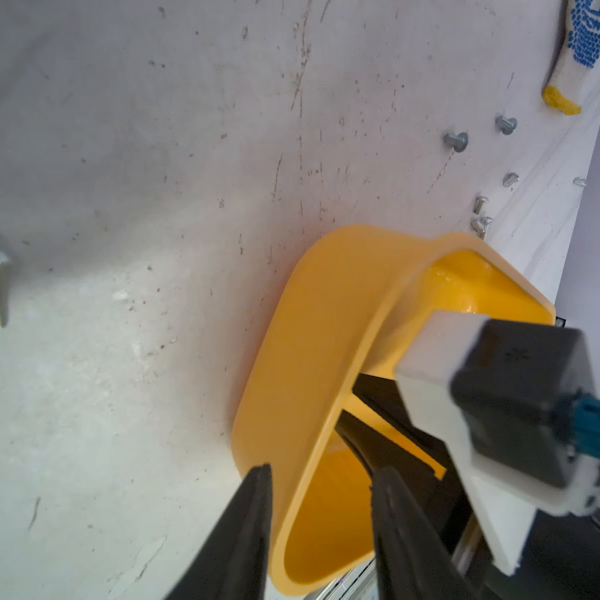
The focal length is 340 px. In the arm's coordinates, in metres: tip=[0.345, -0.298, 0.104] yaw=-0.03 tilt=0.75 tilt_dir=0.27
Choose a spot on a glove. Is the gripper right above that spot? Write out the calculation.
Glove: pixel (590, 35)
Where the gripper would land: (205, 373)
Gap right in the image: about 0.353 m
Gap up in the image: about 0.205 m
Image right, in the arm's axes = (cos(yaw), sin(yaw)) = (cos(-0.03), sin(-0.03)) = (1.000, -0.030)
Image up, in the arm's axes = (-sin(yaw), cos(yaw)) = (0.030, 1.000)
Move = gap right * image right + gap up * image up = 0.353 * (1.000, -0.030) + 0.205 * (0.030, 1.000) = (0.359, 0.194) m
Target = tip + move = (0.345, -0.298) + (0.359, 0.194) = (0.704, -0.104) m
Distance to move = sqrt(0.359^2 + 0.194^2) = 0.408 m
Lined up (within 0.02 m)? 0.408 >= 0.02, so no
